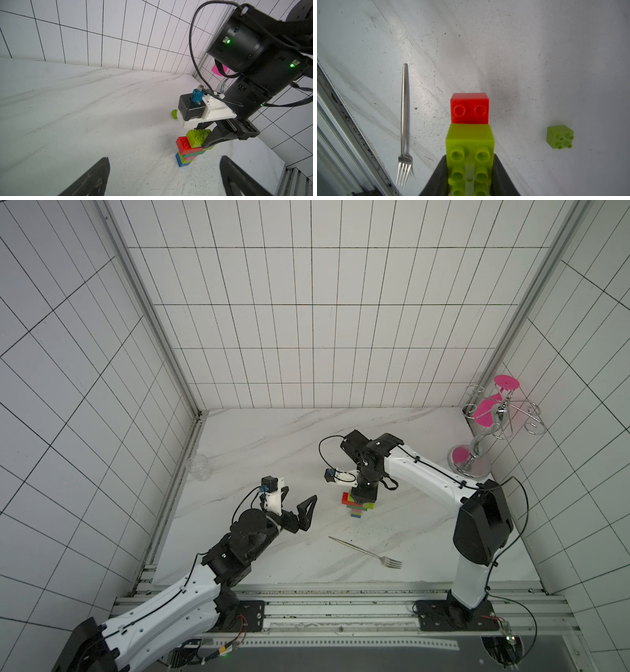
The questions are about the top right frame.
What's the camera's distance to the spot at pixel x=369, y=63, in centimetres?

16.2

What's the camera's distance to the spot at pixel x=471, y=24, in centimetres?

15.3

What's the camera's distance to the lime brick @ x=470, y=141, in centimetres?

7.7

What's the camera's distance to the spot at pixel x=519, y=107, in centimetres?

19.7

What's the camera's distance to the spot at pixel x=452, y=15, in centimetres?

14.8

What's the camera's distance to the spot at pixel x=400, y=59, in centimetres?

16.2

